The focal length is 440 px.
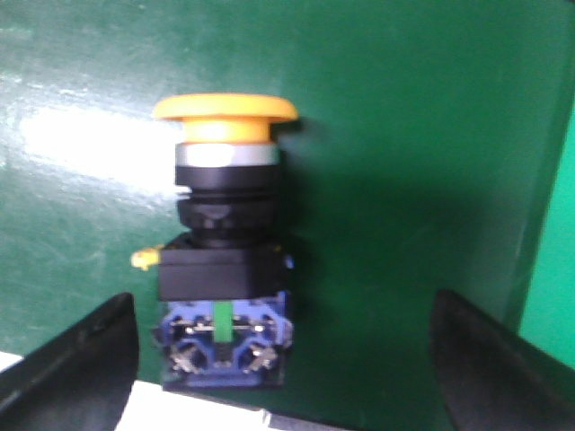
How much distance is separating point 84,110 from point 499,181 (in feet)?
0.45

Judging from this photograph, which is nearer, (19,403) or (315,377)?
(19,403)

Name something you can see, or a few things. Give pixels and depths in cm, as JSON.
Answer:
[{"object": "button", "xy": [223, 243], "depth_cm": 10.6}, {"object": "green belt", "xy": [404, 180], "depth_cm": 14.5}]

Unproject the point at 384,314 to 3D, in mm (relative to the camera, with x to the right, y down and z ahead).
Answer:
(33, 36, 146)

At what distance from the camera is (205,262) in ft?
0.34

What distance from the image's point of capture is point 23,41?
0.14 meters

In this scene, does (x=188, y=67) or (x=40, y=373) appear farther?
(x=188, y=67)

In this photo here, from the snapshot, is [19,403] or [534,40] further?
[534,40]

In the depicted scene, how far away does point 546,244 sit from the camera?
0.14 meters

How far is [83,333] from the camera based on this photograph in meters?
0.09

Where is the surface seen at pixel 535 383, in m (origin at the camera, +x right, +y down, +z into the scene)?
(0.039, 0.028, 0.070)

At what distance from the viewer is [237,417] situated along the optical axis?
0.15 m

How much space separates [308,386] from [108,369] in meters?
0.07

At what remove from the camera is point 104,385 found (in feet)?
0.29

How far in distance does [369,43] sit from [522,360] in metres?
0.10

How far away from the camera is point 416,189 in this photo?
14.5cm

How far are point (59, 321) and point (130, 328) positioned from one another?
0.189ft

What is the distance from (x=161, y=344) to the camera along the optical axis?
0.11 m
